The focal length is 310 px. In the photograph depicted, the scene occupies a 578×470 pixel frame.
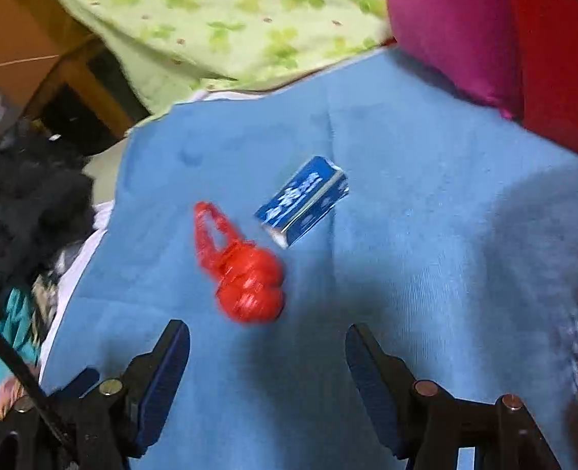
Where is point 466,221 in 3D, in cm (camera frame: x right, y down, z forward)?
(14.6, -1.2, 22.5)

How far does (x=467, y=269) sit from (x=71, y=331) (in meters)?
0.551

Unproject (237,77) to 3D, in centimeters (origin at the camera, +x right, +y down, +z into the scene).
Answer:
(-12.8, -41.4, 73.7)

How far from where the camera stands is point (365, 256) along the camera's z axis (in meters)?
0.251

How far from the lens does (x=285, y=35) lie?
0.671m

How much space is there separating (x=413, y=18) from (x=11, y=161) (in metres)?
1.098

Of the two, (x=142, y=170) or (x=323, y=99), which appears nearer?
(x=323, y=99)

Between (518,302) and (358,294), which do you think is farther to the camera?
(358,294)

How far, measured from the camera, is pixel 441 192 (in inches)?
10.02

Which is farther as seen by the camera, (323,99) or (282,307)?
(323,99)

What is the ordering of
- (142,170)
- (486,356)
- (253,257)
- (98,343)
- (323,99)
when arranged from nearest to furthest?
(486,356) < (253,257) < (98,343) < (323,99) < (142,170)

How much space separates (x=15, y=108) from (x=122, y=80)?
472 mm

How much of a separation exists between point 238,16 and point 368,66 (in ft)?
1.484

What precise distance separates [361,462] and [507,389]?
100 millimetres

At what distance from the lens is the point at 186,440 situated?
212mm

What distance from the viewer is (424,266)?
0.723ft

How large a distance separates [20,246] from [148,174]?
35.6 centimetres

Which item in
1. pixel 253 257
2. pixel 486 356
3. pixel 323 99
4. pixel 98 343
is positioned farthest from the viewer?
pixel 323 99

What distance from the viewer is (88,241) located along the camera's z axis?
2.166 ft

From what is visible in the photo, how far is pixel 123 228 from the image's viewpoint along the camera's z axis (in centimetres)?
54.0

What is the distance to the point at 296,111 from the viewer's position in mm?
494

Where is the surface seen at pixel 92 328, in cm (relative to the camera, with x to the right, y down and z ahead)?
(-29.5, 14.2, 38.7)

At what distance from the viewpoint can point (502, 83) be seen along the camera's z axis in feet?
0.843
